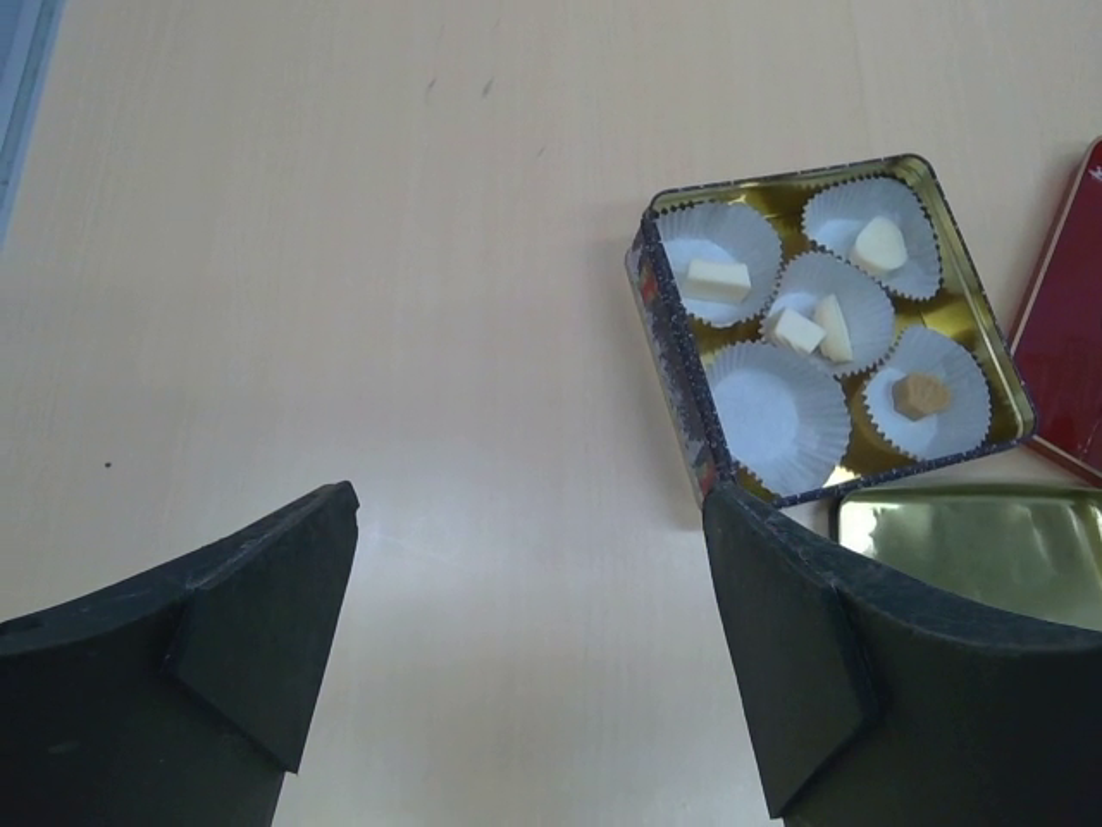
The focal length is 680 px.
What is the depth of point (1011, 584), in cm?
36.7
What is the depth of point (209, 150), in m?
0.38
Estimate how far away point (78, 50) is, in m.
0.39
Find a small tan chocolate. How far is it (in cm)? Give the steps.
Pixel: (920, 395)
Opposite edges: (894, 404), (944, 386)
Size in the image = sqrt((944 - 894)**2 + (404 - 386)**2) = 53 px
True size ~ 2.9 cm
Depth = focal length * true size / size in the image = 680 * 2.9 / 53 = 37.2 cm
